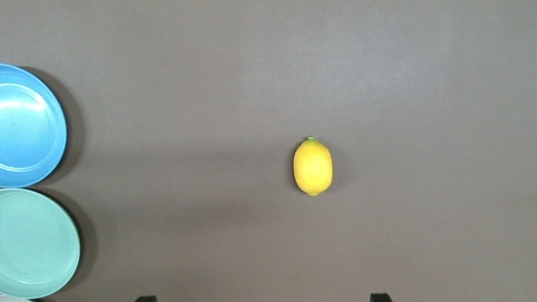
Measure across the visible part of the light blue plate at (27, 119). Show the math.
Real size ≈ 18.6 cm
Edge pixels: (27, 72), (27, 185)
Size in pixels = 185 − 72 = 113 px
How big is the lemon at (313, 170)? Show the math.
Real size ≈ 8.9 cm
Edge pixels: (313, 138), (313, 195)
Size in pixels = 195 − 138 = 57 px
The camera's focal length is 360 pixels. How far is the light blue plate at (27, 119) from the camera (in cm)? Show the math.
Distance = focal length × real size / size in pixels = 360 × 18.6 / 113 = 59.3 cm
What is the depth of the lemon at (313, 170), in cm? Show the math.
Distance = focal length × real size / size in pixels = 360 × 8.9 / 57 = 56.2 cm
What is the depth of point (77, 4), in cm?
56.0
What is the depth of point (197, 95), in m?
0.585
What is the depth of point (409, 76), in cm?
58.0
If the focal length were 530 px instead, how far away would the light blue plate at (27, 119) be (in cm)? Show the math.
Distance = focal length × real size / size in pixels = 530 × 18.6 / 113 = 87.2 cm
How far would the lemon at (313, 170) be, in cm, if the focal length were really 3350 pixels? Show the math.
Distance = focal length × real size / size in pixels = 3350 × 8.9 / 57 = 523.1 cm
